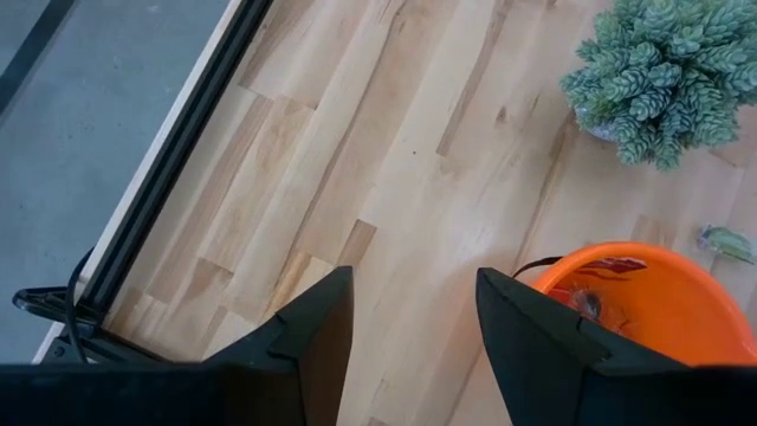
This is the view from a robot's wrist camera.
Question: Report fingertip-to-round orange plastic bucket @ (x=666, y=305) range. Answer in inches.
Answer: Close to 11.2 in.

